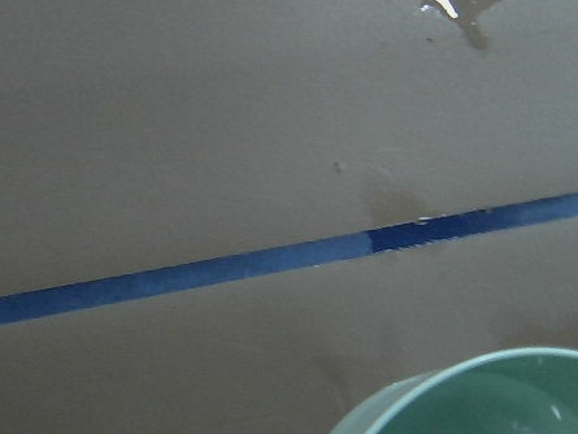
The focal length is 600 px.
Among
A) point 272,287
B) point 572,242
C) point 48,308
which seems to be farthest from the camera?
point 572,242

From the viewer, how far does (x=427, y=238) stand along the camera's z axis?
25.4 centimetres

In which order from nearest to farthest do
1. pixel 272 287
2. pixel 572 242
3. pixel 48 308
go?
1. pixel 48 308
2. pixel 272 287
3. pixel 572 242

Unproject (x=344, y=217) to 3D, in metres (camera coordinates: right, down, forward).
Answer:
(0.022, 0.000, 0.247)

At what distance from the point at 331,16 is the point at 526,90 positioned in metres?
0.09

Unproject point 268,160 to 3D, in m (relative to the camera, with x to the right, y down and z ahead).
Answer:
(-0.008, -0.022, 0.243)

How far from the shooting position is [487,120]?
0.27 m

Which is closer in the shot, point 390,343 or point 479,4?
point 390,343

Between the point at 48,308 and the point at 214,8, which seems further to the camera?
the point at 214,8

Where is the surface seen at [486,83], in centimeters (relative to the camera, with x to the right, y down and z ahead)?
(8.5, -5.7, 27.0)

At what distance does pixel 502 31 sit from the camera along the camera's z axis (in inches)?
10.88

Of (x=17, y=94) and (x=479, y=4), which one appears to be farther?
(x=479, y=4)

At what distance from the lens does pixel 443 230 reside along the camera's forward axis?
0.839 feet

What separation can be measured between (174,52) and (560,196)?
17.5cm

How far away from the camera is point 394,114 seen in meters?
0.26

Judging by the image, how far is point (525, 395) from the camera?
0.20 meters

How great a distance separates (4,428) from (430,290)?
0.17 meters

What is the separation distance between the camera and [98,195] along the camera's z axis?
22.6cm

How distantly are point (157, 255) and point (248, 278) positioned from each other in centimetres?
3.6

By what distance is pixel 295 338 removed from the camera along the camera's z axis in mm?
235

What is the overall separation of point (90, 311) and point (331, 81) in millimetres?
133

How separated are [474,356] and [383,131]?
0.10m

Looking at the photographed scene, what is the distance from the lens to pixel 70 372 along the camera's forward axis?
213mm
